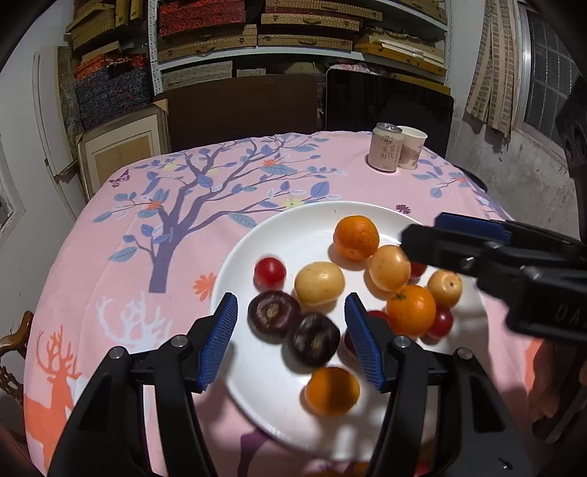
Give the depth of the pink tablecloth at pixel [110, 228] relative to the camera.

The camera is 276 mm from the pink tablecloth at pixel [110, 228].

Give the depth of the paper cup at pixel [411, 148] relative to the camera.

The camera is 393 mm from the paper cup at pixel [411, 148].

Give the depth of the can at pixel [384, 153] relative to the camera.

The camera is 387 mm from the can at pixel [384, 153].

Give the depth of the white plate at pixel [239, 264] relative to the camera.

The camera is 199 mm from the white plate at pixel [239, 264].

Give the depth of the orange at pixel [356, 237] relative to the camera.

The camera is 206 mm from the orange at pixel [356, 237].

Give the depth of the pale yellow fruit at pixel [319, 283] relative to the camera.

The camera is 176 mm from the pale yellow fruit at pixel [319, 283].

